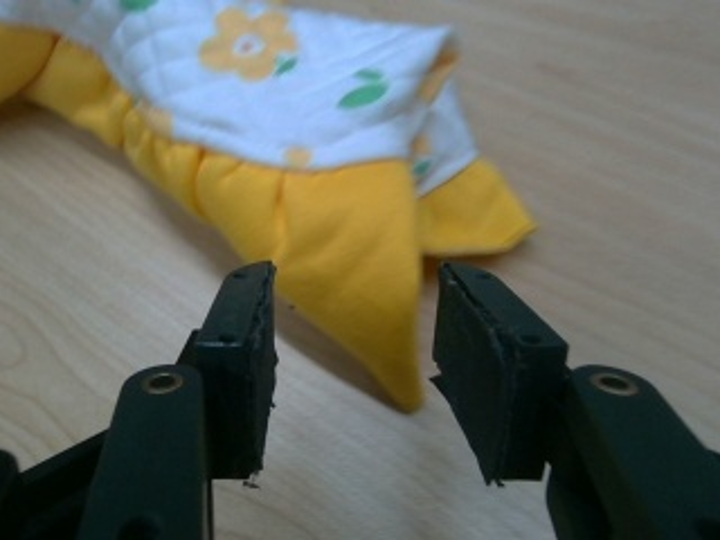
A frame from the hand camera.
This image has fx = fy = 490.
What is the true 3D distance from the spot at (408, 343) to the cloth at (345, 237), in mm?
Looks like 28 millimeters.
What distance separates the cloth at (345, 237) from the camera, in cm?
About 11.2 centimeters.
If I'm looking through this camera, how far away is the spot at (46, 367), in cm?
Roughly 14.4 centimeters.
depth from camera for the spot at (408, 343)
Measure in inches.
It's roughly 4.4 inches from the lens.
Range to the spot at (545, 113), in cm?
The spot at (545, 113) sits about 20.5 centimeters away.
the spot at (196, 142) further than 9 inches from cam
No
